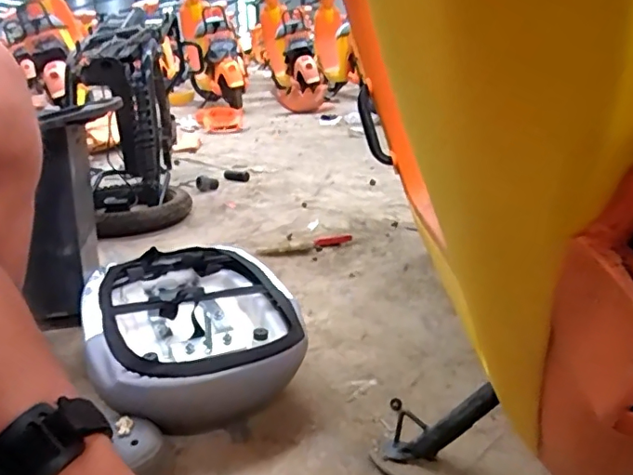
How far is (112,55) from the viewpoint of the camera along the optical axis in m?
1.306

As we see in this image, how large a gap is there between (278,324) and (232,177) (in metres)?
1.125

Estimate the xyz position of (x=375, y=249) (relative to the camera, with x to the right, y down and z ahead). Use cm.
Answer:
(13.1, 2.7, 116.3)

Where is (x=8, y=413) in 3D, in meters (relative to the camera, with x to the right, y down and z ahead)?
(-0.161, 0.092, 0.275)

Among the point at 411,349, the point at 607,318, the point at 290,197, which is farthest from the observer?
the point at 290,197

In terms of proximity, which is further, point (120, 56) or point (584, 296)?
point (120, 56)

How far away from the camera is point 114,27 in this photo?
143.3cm

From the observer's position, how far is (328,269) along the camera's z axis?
108.1 cm

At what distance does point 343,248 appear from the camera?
1206 millimetres

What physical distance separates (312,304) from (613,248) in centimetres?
84.9

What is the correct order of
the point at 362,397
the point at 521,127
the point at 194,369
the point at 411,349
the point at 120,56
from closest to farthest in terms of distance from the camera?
1. the point at 521,127
2. the point at 194,369
3. the point at 362,397
4. the point at 411,349
5. the point at 120,56

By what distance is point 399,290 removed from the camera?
970 millimetres

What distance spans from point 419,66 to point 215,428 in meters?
0.555

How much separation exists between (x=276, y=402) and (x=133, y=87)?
2.892 ft

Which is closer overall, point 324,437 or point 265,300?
point 324,437

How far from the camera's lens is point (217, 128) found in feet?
8.712

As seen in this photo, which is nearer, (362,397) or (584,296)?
(584,296)

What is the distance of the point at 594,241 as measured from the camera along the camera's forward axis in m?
0.095

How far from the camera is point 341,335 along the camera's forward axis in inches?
32.64

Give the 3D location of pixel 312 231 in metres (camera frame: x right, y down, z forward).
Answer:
(-0.009, -0.013, 1.260)

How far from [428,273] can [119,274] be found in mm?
585

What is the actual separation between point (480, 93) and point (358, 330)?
724 mm

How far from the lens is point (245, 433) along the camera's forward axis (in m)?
0.629
